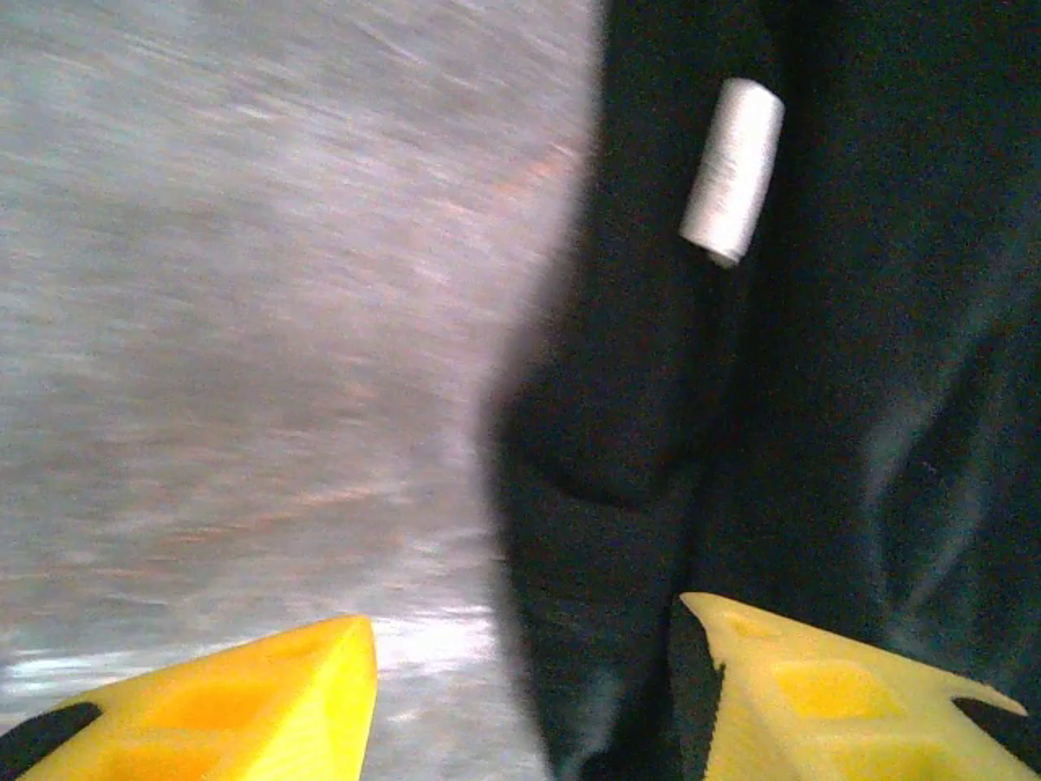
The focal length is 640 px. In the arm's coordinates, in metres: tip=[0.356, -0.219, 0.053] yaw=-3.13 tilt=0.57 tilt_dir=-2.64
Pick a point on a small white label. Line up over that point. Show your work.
Small white label: at (732, 171)
Where the gripper would land: (424, 533)
Offset right in the image ≈ 0.061 m
Offset up in the image ≈ 0.069 m
Image right, in the arm's axes = (cos(yaw), sin(yaw)) = (cos(-3.13), sin(-3.13)) = (-1.000, -0.012)
Image up, in the arm's axes = (-sin(yaw), cos(yaw)) = (0.012, -1.000)
Move = offset right × image right + offset up × image up = 0.061 × (-1.000, -0.012) + 0.069 × (0.012, -1.000) = (-0.060, -0.070) m
Target = tip + move = (0.356, -0.219) + (-0.060, -0.070) = (0.296, -0.289) m
Length of the move = √((-0.060)² + (-0.070)²) = 0.092 m
Lined up before moving (within 0.02 m)? 0.092 ≥ 0.02, so no
